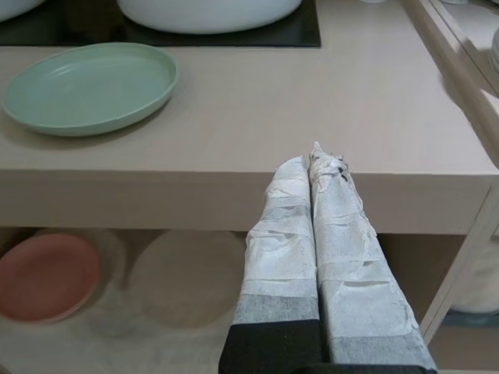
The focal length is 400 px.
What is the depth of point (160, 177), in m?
0.37
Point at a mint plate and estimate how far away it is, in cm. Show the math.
Pixel: (90, 88)
Opposite edges: (1, 107), (177, 73)
Apparent size = √((177 − 1)² + (107 − 73)²) = 179 px
Real size ≈ 19.1 cm
Distance = focal length × real size ÷ apparent size = 400 × 19.1 ÷ 179 = 42.7 cm
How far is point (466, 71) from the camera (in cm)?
46.4
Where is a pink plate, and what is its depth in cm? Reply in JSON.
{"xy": [42, 277], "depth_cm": 76.3}
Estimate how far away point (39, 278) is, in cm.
76.2
